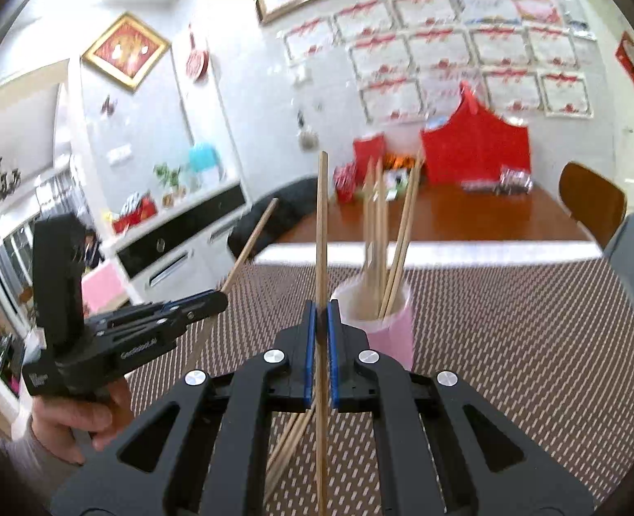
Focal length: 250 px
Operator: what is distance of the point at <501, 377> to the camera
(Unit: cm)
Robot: Roughly 19.9 centimetres.
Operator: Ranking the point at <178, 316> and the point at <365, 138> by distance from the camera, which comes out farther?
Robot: The point at <365, 138> lies farther out.
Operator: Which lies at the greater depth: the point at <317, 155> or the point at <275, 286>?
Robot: That's the point at <317, 155>.
